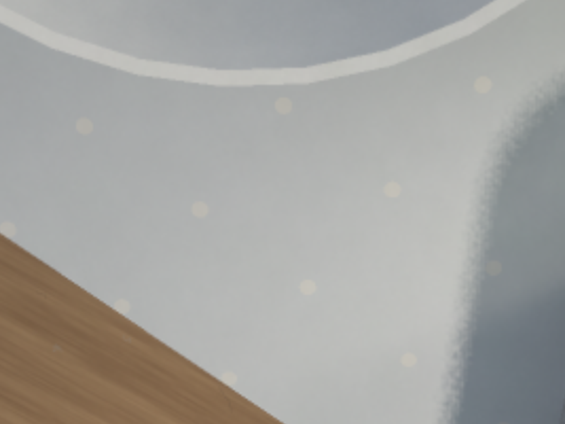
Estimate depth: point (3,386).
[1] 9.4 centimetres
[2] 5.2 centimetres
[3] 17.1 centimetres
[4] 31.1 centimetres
[4]
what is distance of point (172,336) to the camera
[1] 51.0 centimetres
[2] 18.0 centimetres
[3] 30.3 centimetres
[3]
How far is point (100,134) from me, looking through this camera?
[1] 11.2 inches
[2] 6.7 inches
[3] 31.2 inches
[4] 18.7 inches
[1]
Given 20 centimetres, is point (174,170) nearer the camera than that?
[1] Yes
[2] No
[2]
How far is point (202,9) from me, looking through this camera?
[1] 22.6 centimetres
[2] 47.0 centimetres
[1]
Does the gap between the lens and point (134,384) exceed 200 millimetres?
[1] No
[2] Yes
[2]
